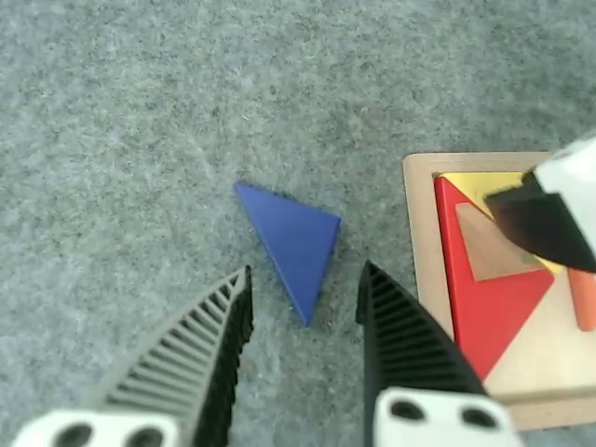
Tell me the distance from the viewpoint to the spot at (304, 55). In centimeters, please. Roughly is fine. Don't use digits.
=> Twenty-one centimetres
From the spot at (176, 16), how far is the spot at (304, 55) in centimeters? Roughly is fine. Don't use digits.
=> Six centimetres
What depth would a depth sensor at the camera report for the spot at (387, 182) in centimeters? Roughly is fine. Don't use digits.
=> Twenty centimetres
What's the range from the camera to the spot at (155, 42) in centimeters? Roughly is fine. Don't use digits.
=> Twenty centimetres
